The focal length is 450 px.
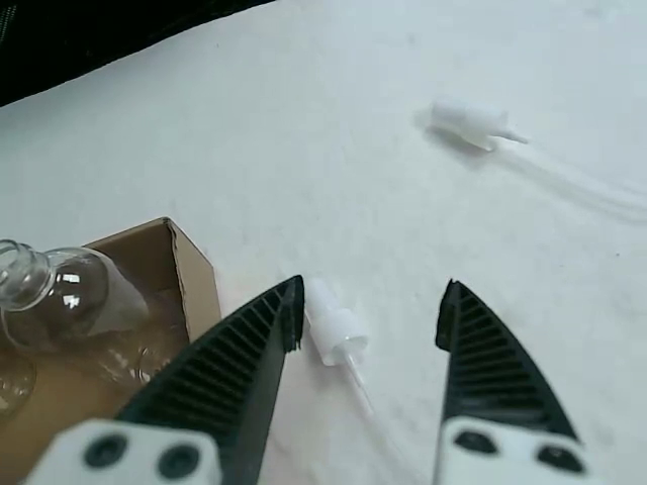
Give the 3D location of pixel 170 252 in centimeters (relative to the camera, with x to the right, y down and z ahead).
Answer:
(-8.4, 0.5, 24.0)

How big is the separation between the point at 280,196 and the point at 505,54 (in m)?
0.194

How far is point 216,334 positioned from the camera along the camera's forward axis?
0.108 meters

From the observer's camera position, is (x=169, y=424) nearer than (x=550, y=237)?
Yes

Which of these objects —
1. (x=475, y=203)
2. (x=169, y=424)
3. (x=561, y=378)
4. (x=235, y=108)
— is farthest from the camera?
(x=235, y=108)

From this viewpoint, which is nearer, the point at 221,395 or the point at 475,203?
the point at 221,395

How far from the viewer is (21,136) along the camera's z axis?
39.2cm

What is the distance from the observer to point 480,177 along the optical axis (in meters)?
0.273

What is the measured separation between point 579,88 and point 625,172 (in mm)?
74

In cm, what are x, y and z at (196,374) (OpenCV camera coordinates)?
(-2.8, 2.7, 9.5)

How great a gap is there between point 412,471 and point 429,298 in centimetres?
8.2

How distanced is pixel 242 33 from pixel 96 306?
1.054 feet

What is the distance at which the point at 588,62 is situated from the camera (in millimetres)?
309

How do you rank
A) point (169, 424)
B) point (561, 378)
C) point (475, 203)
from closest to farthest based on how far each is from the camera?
1. point (169, 424)
2. point (561, 378)
3. point (475, 203)

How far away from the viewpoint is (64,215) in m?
0.327

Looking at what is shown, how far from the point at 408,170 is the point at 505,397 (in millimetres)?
214

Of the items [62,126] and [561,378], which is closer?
[561,378]

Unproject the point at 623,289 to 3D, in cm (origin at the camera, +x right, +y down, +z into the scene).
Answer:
(14.0, 2.2, 22.0)

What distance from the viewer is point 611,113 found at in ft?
0.920

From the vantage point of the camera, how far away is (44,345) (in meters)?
0.163

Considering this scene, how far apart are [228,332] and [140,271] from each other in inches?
5.99

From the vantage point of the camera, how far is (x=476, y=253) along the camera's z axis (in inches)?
9.67

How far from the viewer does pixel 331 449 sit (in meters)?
0.206
